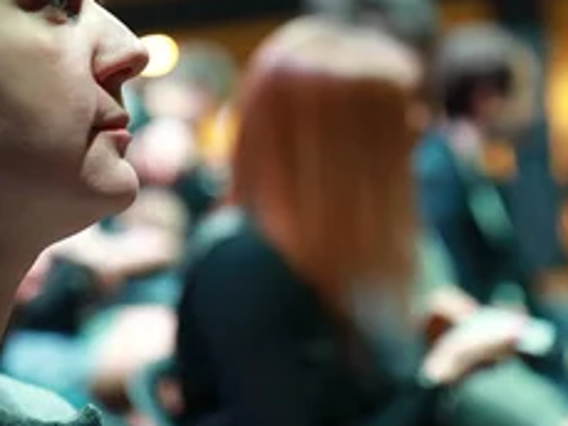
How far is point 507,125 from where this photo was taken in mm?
4301

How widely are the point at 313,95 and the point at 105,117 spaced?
124 centimetres

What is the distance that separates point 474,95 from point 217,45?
13.0ft

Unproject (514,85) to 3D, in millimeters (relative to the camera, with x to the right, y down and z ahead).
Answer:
(656, -363, 4237)

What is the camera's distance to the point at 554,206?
26.4 feet

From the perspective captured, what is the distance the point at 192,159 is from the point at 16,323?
1.69 m

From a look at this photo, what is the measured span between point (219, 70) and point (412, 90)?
331 centimetres

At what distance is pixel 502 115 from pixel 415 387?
6.80 feet

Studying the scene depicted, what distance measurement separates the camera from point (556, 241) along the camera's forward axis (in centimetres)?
806

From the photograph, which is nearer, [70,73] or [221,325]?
[70,73]

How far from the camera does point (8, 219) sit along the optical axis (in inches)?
38.6

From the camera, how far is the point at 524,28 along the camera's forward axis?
25.8 feet

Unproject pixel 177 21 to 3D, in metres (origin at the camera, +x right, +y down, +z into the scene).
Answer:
(-0.58, -1.05, 8.13)

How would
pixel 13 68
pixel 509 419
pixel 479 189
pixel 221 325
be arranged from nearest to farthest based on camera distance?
pixel 13 68 → pixel 221 325 → pixel 509 419 → pixel 479 189

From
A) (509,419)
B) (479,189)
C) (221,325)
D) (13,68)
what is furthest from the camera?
(479,189)

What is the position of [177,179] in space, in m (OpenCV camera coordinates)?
(-0.33, -0.10, 4.58)

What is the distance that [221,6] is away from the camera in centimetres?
805

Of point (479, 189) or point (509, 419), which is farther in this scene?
point (479, 189)

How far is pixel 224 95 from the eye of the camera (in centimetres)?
567

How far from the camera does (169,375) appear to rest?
240 cm

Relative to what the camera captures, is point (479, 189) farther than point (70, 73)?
Yes

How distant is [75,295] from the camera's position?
3.28m

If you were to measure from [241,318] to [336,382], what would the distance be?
20 centimetres
